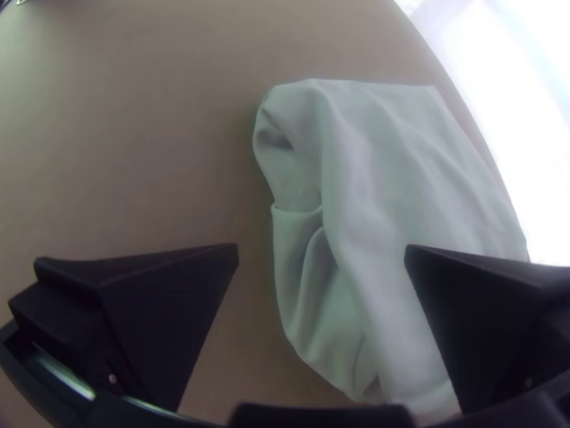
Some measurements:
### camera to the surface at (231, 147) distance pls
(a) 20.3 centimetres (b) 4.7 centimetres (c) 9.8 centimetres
a

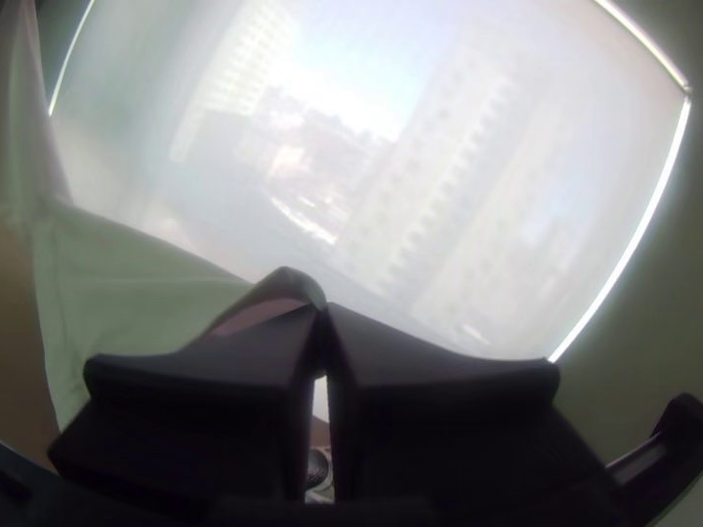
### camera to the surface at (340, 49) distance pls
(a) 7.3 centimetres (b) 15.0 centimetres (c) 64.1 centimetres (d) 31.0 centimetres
c

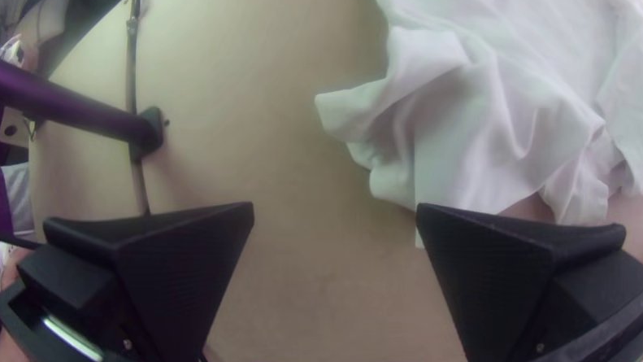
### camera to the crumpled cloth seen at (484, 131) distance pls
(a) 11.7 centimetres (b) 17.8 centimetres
a

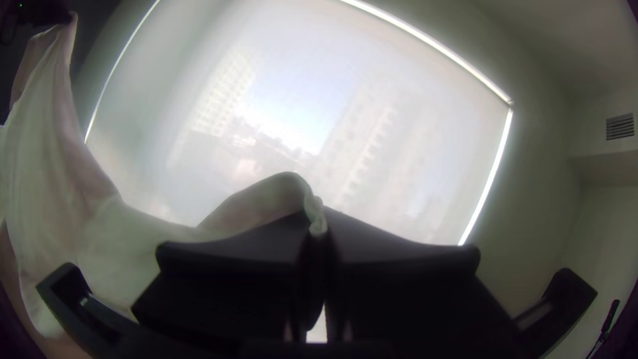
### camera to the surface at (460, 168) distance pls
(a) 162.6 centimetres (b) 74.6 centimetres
b

